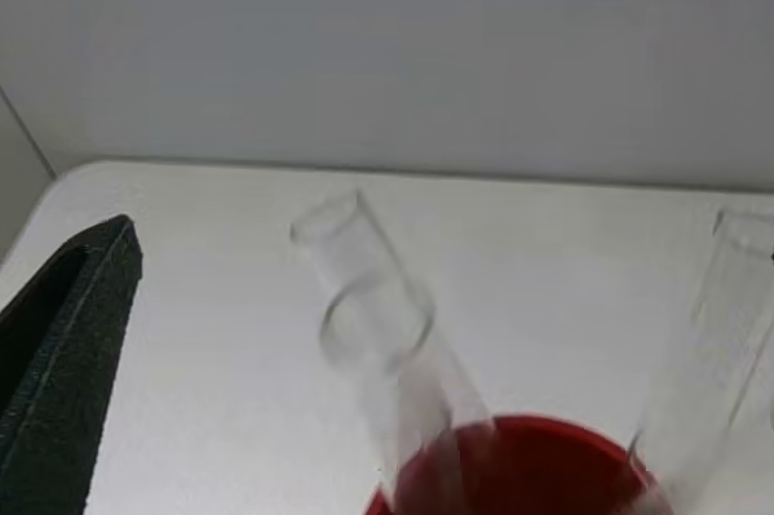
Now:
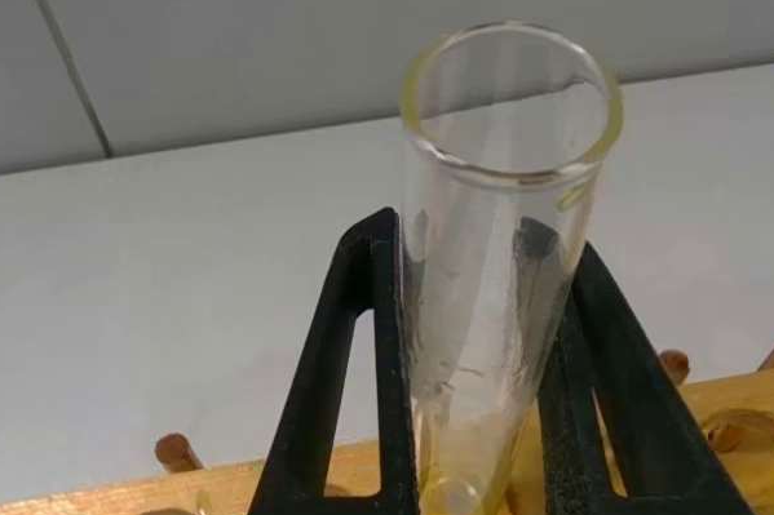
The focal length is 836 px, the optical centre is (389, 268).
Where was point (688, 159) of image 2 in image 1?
out of view
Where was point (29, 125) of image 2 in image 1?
out of view
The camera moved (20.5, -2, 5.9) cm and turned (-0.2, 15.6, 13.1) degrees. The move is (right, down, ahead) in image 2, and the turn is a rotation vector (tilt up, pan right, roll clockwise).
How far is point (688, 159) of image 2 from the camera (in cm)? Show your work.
In image 1: out of view, so can't triangulate
Depth by eye ≈ 33.9 cm
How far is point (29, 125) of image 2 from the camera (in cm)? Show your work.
In image 1: out of view, so can't triangulate
Depth by eye ≈ 33.5 cm
